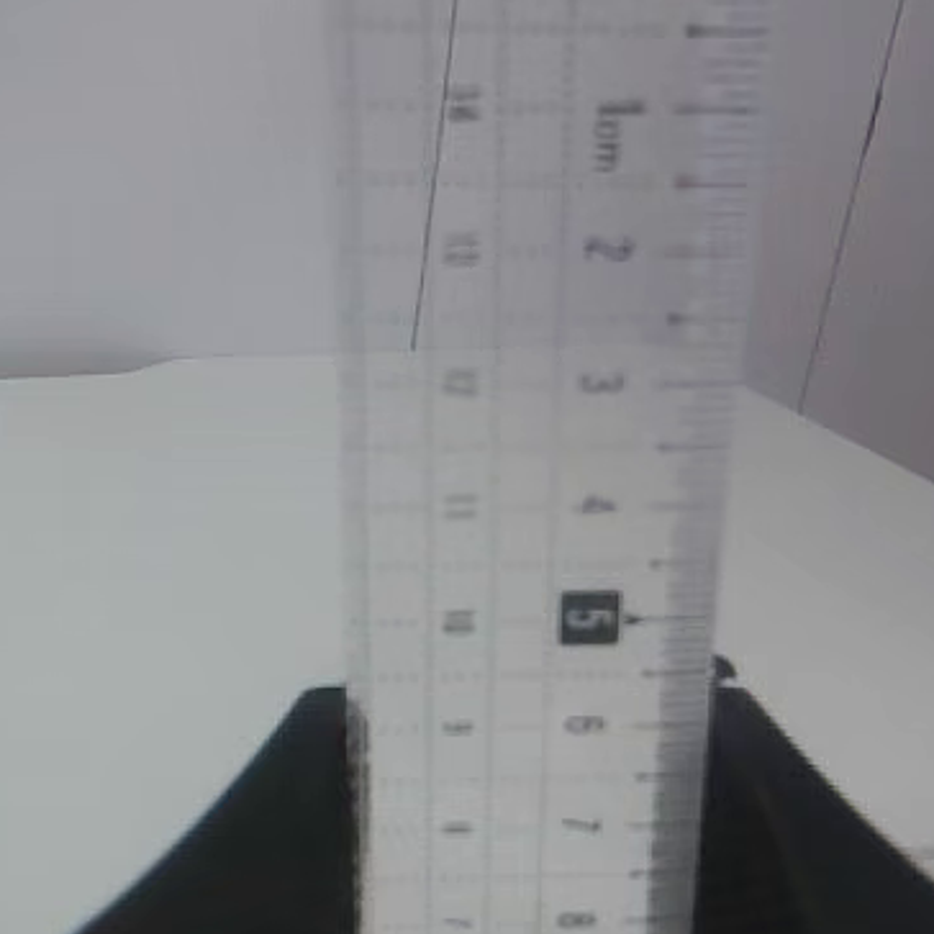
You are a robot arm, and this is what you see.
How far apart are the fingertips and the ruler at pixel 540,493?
Distance is 3.3 centimetres.
